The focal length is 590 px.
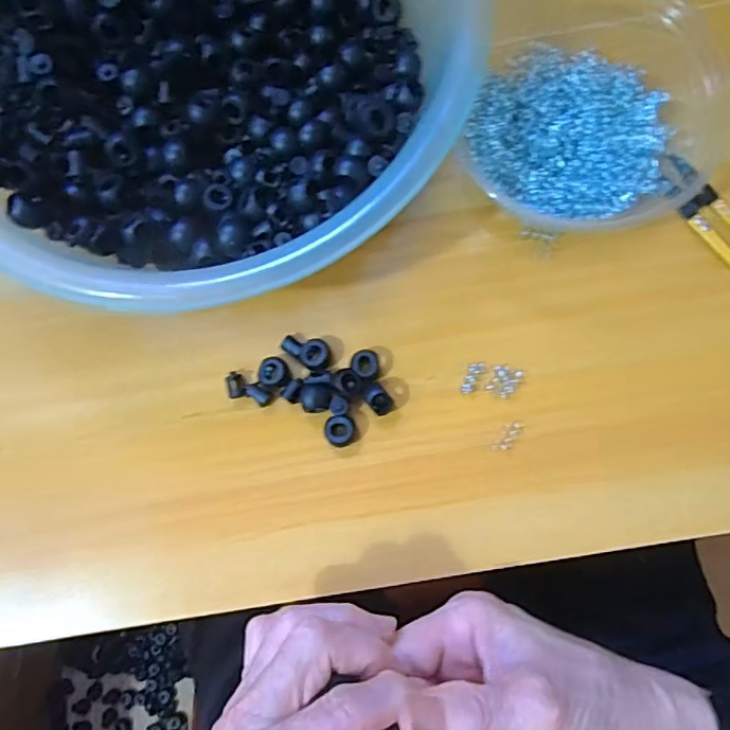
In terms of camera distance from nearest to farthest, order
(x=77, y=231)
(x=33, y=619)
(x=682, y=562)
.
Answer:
(x=77, y=231) < (x=33, y=619) < (x=682, y=562)

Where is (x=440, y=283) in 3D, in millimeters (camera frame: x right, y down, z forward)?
(44, -47, 342)

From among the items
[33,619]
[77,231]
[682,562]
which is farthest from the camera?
[682,562]

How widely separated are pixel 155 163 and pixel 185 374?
0.114 metres

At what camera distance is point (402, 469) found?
31.9cm

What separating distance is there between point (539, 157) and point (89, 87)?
235mm

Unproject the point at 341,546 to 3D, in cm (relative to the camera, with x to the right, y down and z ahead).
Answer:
(-1.2, 9.6, 31.2)

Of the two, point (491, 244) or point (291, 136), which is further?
point (491, 244)

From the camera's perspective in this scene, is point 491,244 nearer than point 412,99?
No

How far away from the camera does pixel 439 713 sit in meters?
0.217

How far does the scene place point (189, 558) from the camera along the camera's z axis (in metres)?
0.313

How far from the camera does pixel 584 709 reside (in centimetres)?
23.6

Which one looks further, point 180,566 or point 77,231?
point 180,566

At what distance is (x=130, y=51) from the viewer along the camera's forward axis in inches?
11.92

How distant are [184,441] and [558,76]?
287 millimetres

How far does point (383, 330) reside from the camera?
33.6 cm

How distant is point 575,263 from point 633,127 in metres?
0.075

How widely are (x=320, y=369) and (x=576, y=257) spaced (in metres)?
0.155

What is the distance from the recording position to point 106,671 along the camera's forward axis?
2.561 feet

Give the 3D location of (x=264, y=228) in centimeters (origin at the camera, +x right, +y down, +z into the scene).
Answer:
(-5.0, -6.8, 29.3)

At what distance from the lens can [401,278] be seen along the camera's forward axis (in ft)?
1.131

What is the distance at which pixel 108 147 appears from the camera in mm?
295
